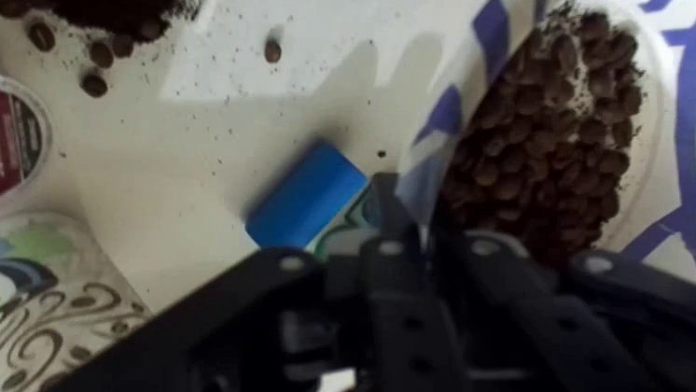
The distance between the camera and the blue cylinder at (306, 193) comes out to 33.2 cm.
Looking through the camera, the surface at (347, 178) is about 33.2 cm away.
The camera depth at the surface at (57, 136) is 26.0 cm.
